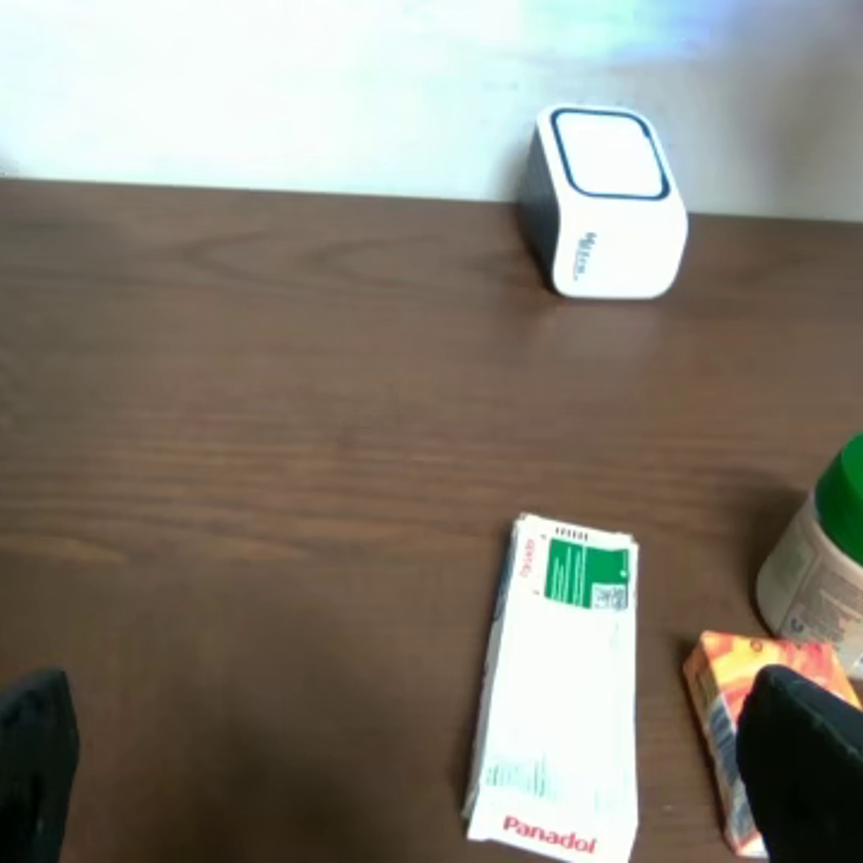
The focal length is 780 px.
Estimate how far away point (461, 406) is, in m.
0.426
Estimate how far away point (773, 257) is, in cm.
60.6
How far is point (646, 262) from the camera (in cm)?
51.0
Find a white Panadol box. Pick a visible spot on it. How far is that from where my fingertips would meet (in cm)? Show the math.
Where the fingertips would meet: pixel (400, 708), depth ≈ 9.5 cm
White Panadol box: pixel (554, 763), depth ≈ 25.5 cm
Ahead = object depth - fingertip depth = 25.5 - 9.5 = 16.0 cm
Right of the fingertips ≈ 4.9 cm
Down from the fingertips ≈ 7.5 cm
Distance = √(ahead² + right² + down²) = √(16.0² + 4.9² + 7.5²) = 18.3 cm
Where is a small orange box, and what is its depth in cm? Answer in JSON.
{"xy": [729, 658], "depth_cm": 28.7}
